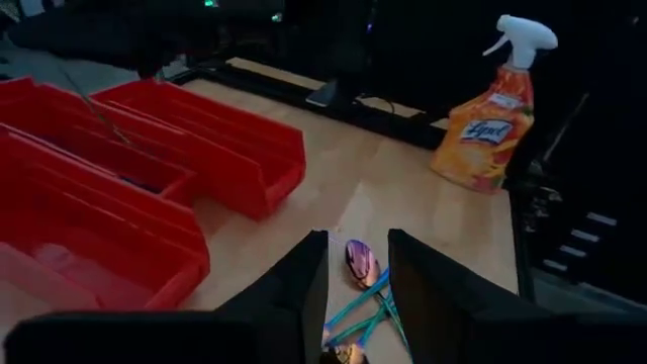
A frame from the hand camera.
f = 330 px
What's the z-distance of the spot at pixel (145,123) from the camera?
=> 41.9 cm.
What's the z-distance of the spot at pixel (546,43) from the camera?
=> 46.3 cm.
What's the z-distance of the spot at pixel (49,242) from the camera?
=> 37.8 cm.
